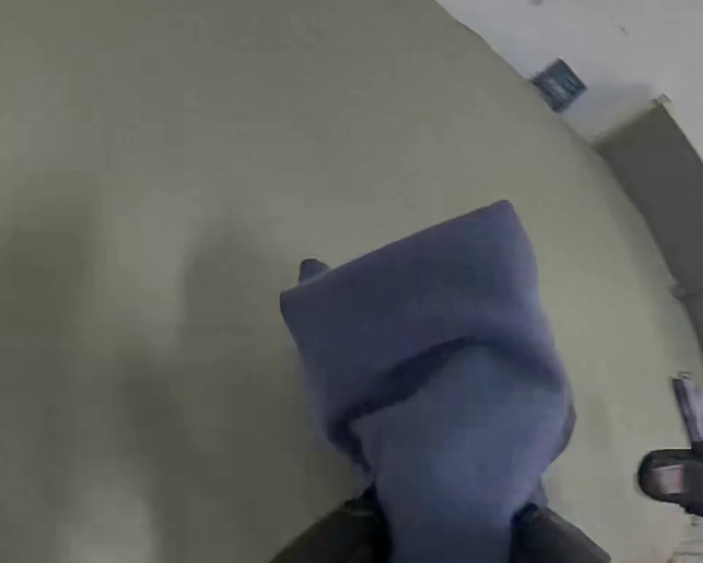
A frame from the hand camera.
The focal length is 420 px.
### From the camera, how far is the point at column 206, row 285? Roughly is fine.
Approx. 19cm

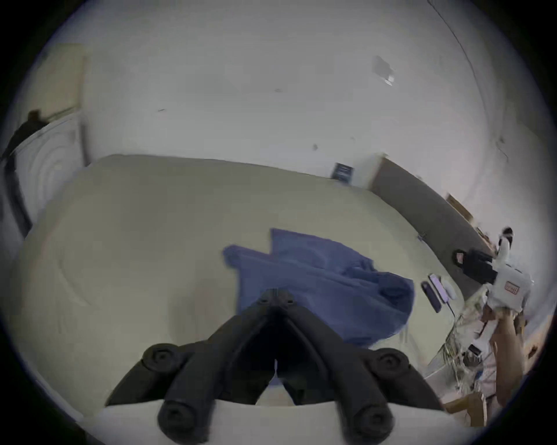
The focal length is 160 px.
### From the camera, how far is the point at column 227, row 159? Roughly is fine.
Approx. 92cm

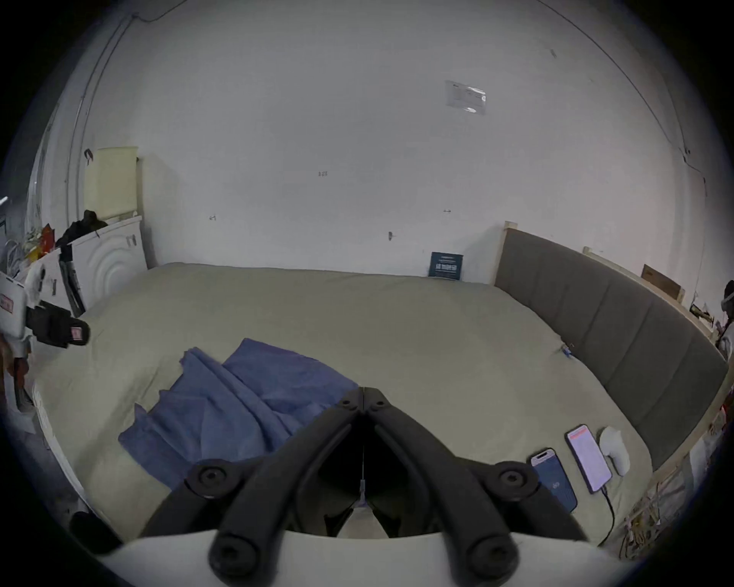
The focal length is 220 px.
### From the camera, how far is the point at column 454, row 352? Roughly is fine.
Approx. 51cm

